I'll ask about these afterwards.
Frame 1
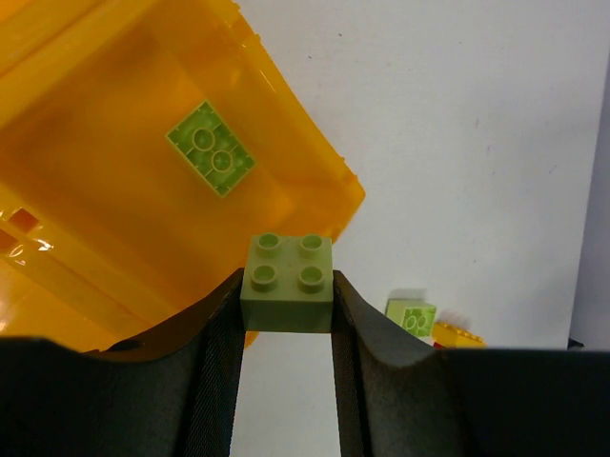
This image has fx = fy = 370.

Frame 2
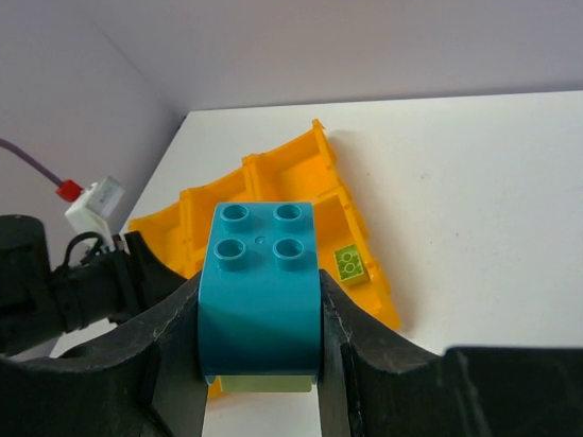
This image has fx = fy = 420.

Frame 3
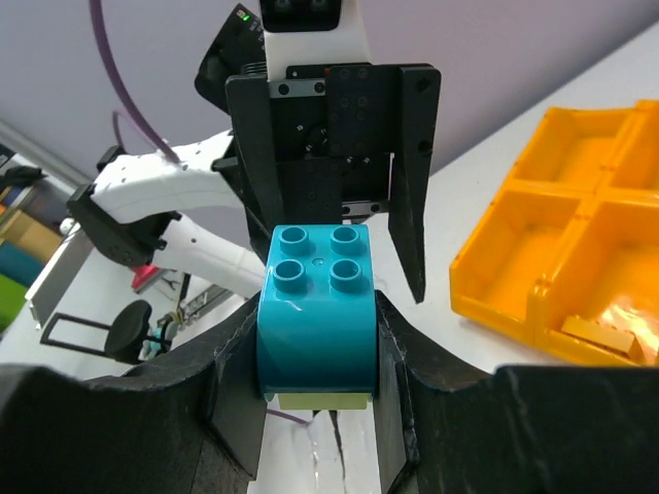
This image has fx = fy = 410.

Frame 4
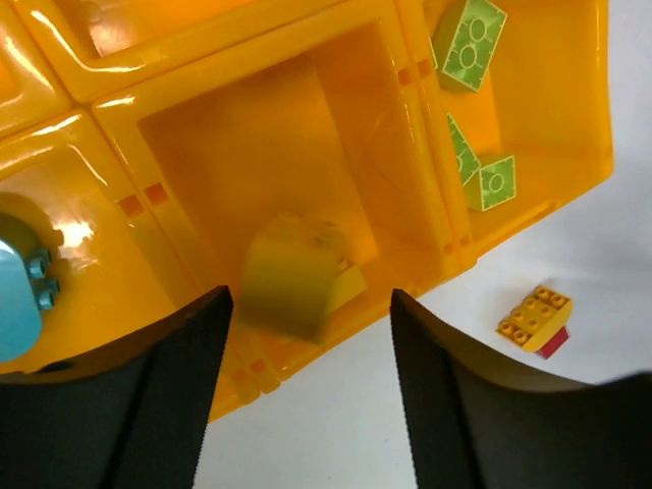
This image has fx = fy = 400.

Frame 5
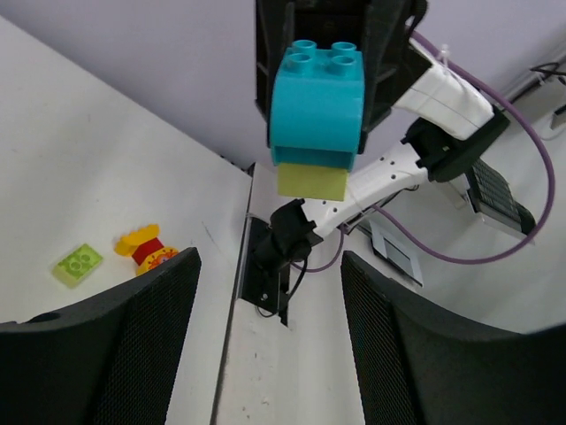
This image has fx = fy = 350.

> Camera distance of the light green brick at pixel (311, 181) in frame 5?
15.9 cm.
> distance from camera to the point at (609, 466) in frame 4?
3.9 cm.
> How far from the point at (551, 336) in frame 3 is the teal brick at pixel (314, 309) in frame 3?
39.8 cm.
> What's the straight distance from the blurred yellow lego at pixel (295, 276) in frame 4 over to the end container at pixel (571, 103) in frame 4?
19.5 cm.
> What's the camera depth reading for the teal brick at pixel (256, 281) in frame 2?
10.9 cm.
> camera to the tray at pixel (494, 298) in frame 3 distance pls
53.7 cm.
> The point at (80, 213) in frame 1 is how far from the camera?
19.2 cm.
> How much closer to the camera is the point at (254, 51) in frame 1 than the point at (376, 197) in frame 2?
43.5 cm.
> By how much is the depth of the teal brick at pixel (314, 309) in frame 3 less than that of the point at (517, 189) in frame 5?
83.5 cm.
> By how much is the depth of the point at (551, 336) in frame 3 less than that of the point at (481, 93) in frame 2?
17.8 cm.
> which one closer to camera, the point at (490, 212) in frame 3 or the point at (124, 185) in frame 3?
The point at (124, 185) in frame 3.
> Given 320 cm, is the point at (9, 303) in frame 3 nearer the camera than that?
Yes.
